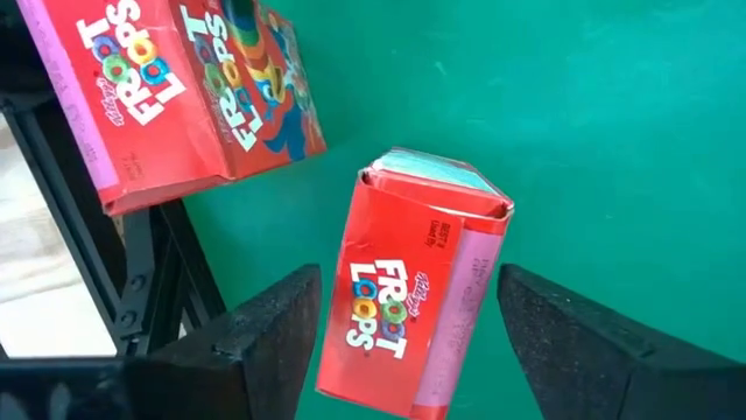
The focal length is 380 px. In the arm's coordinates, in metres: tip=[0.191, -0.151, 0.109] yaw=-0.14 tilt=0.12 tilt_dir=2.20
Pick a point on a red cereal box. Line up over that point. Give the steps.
Red cereal box: pixel (431, 214)
Spot straight below the gripper: (411, 279)
Error right in the image: about 0.005 m
Error up in the image: about 0.021 m
Image right, in the arm's axes = (cos(yaw), sin(yaw)) = (cos(-0.14), sin(-0.14)) = (0.990, -0.140)
Image up, in the arm's axes = (-sin(yaw), cos(yaw)) = (0.140, 0.990)
Move = error right * image right + error up * image up = 0.005 * (0.990, -0.140) + 0.021 * (0.140, 0.990) = (0.008, 0.020) m
Target = tip + move = (0.191, -0.151) + (0.008, 0.020) = (0.199, -0.131) m
Distance to move = sqrt(0.008^2 + 0.020^2) = 0.022 m
Already lined up (within 0.02 m)? 0.022 >= 0.02, so no
